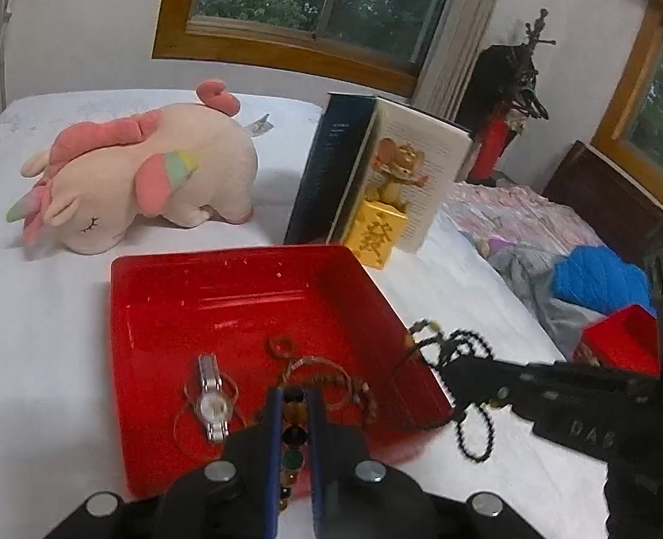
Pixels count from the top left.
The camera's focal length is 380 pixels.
- distance from camera to the spot at (228,251) in millimetres? Just the number.
= 366
- In this image, is the spot at (552,416) over 60 mm away from the camera?
= Yes.
- What's the z-distance of the spot at (618,279) from the camera in millimetres? Just the number.
= 762
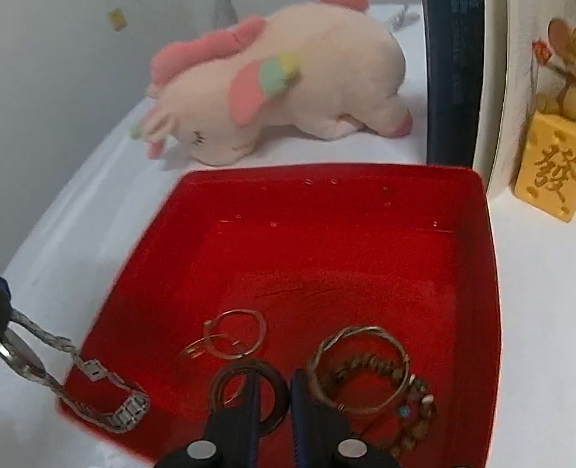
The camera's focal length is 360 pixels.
- distance from camera to the spot at (520,231) in millimetres? Just the number.
= 267
- In this image, is the spot at (294,429) over 70 mm away from the camera?
= Yes.
- What's the z-distance of the spot at (111,32) from the camera in millimetres? Just the number.
= 1193
